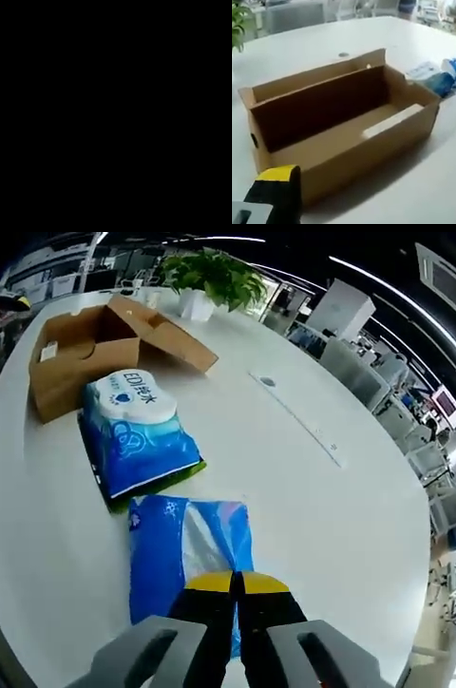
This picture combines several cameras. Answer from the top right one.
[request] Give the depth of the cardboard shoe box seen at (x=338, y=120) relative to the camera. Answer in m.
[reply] 0.379 m
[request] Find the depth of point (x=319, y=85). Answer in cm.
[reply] 32.5 cm
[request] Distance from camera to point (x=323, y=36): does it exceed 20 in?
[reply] yes
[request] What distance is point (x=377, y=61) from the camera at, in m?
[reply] 0.407 m
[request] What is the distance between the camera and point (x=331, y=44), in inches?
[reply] 29.5 in
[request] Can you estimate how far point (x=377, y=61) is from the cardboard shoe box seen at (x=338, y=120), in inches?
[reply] 6.4 in
